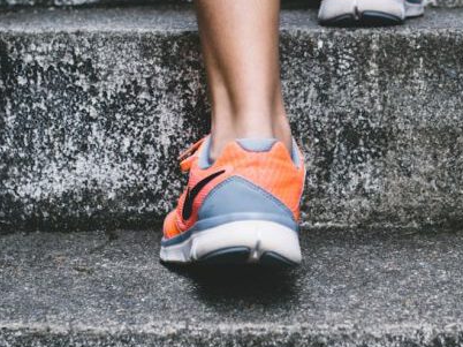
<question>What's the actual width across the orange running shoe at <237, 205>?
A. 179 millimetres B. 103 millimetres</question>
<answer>B.</answer>
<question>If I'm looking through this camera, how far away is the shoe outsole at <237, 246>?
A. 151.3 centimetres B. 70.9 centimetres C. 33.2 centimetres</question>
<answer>B.</answer>
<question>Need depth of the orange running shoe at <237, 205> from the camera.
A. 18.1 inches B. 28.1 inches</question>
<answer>B.</answer>
